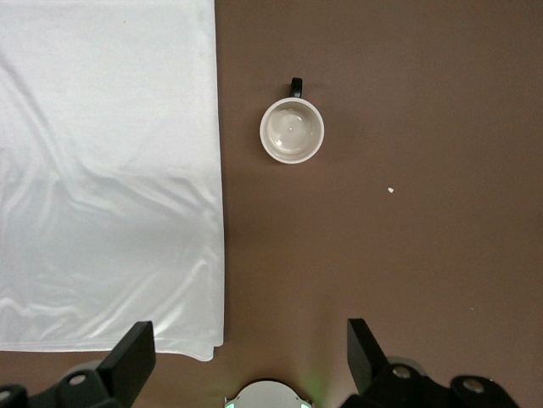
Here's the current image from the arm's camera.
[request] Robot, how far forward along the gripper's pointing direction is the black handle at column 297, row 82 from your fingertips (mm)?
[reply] 380 mm
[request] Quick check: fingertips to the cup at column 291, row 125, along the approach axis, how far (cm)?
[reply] 41.6 cm
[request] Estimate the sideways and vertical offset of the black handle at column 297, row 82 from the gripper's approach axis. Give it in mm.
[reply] right 52 mm and up 210 mm
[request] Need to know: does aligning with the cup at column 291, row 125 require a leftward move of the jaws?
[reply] no
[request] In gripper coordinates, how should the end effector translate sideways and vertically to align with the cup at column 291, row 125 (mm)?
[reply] right 45 mm and up 149 mm
